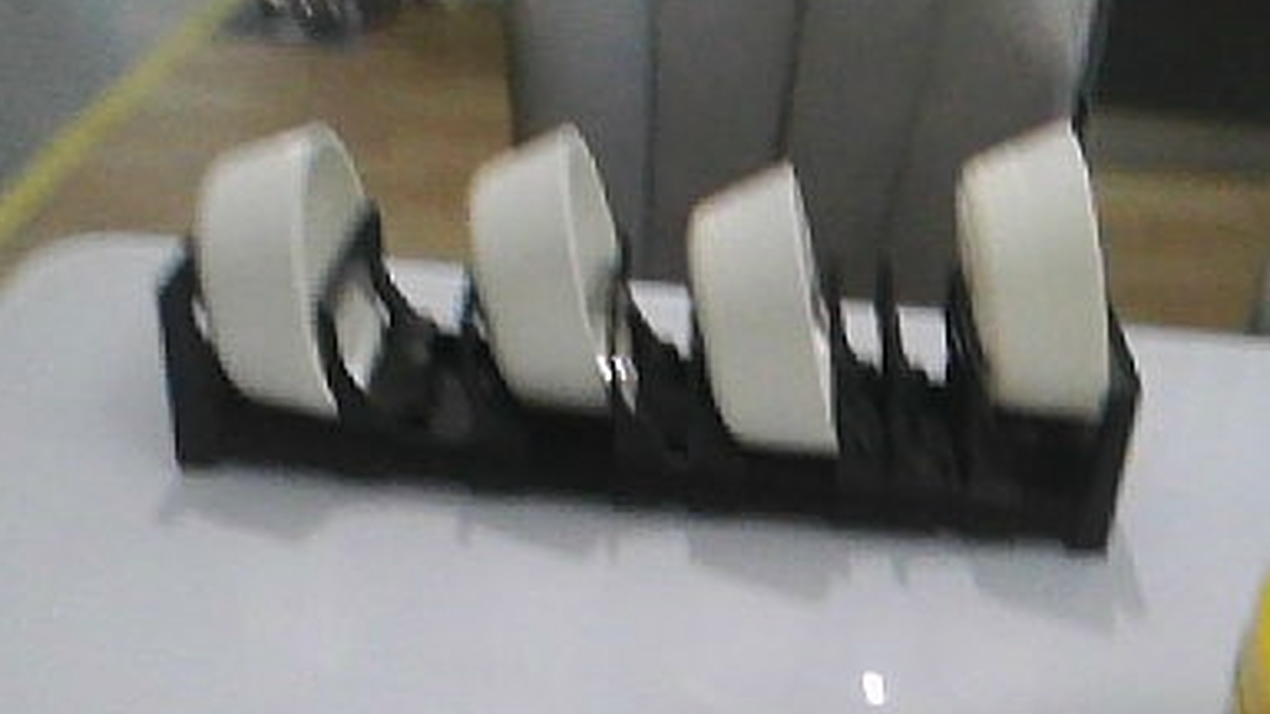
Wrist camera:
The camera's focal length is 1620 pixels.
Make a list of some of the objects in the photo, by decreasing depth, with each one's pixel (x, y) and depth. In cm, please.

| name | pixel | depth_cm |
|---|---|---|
| black rack | [917, 451] | 72.1 |
| white cup | [547, 249] | 66.6 |
| white cup | [1030, 242] | 66.1 |
| white cup | [752, 266] | 66.0 |
| white cup | [279, 213] | 65.2 |

